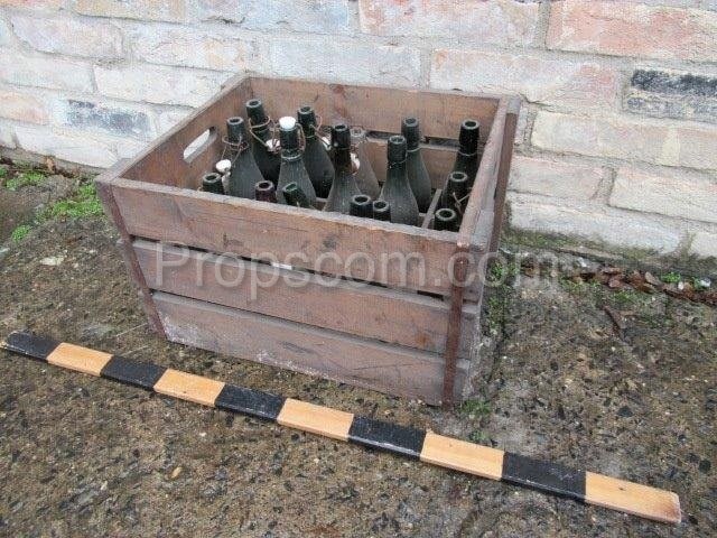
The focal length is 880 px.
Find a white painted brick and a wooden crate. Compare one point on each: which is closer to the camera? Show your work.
White painted brick: at (527, 77), depth: about 139.9 cm
Wooden crate: at (325, 308), depth: about 121.7 cm
Comparison: 121.7 < 139.9
Answer: wooden crate
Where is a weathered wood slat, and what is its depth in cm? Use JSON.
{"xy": [289, 235], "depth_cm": 115.0}
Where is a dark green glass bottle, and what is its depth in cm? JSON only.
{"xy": [416, 164], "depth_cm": 136.2}
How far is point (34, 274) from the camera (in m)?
1.585
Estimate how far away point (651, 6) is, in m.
1.281
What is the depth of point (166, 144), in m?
1.268
